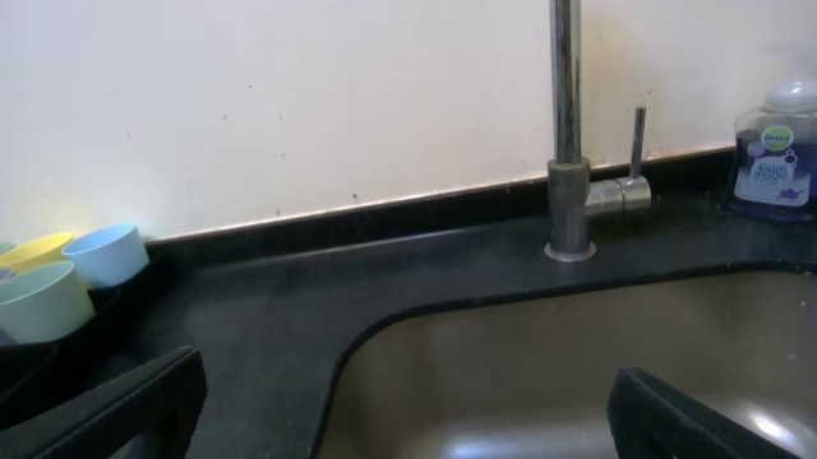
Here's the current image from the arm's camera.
Query: If the camera panned left, would the black tray at (46, 369)'s distance from the centre of the view grow?
Result: no
Query: To tow the chrome tap at (580, 199) further from the centre of the photo, which side of it should the rope be tied to, left or right?
Result: right
